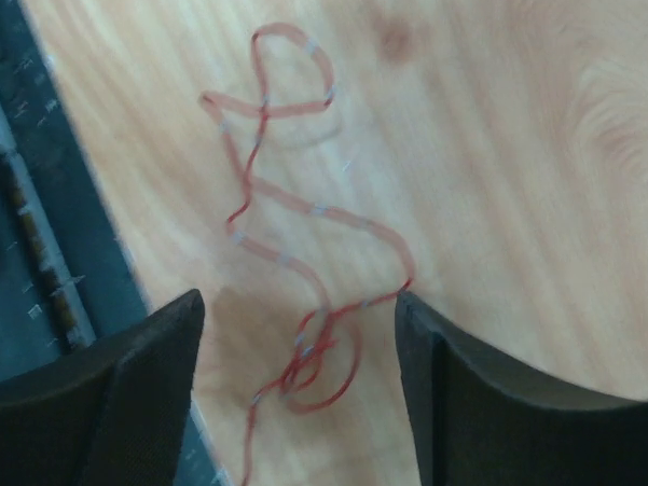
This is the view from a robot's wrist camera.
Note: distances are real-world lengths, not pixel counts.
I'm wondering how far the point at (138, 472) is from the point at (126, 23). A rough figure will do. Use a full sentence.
Measured in 3D, the distance from the point at (126, 23) to the point at (138, 472) is 15cm.
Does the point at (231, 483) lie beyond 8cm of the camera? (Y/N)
Y
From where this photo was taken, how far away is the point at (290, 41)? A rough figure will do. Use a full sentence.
The camera sees the point at (290, 41) at a depth of 16cm.
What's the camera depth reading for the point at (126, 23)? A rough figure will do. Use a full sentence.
The camera sees the point at (126, 23) at a depth of 16cm.
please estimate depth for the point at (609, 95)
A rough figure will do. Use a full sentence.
From the lens, the point at (609, 95) is about 15cm away.
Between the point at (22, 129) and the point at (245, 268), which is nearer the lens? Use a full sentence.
When the point at (245, 268) and the point at (22, 129) are compared by distance to the camera, the closer is the point at (245, 268).
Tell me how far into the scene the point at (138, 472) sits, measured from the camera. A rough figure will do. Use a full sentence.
The distance between the camera and the point at (138, 472) comes out to 9cm.
